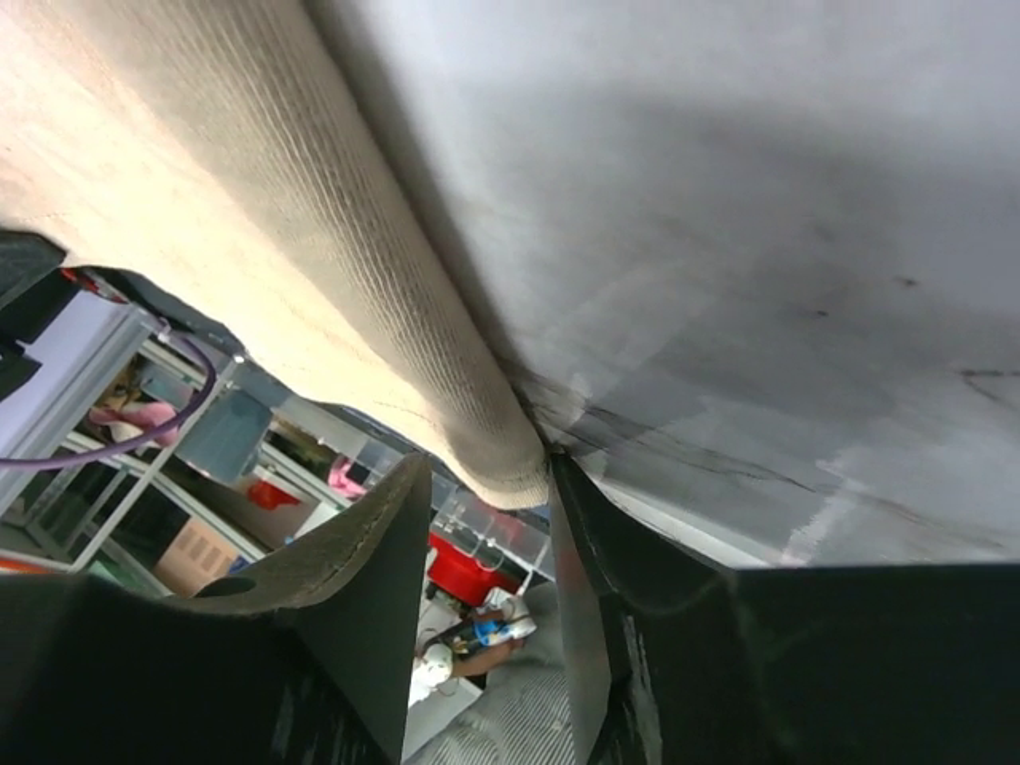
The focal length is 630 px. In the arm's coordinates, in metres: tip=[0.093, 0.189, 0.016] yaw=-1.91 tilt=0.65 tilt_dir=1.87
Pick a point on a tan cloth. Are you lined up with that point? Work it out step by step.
Tan cloth: pixel (185, 142)
Spot straight below the gripper: (488, 468)
Error right in the picture ≈ -0.030 m
Error up in the picture ≈ 0.095 m
Picture right, in the arm's axes = (cos(yaw), sin(yaw)) = (cos(-1.91), sin(-1.91)) = (-0.333, -0.943)
Picture up, in the arm's axes = (-sin(yaw), cos(yaw)) = (0.943, -0.333)
Move = error right × picture right + error up × picture up = -0.030 × (-0.333, -0.943) + 0.095 × (0.943, -0.333) = (0.100, -0.003) m
Target = tip + move = (0.093, 0.189) + (0.100, -0.003) = (0.193, 0.186) m
Length of the move = √(0.100² + (-0.003)²) = 0.100 m
Lined up (within 0.02 m)? 0.100 ≥ 0.02, so no
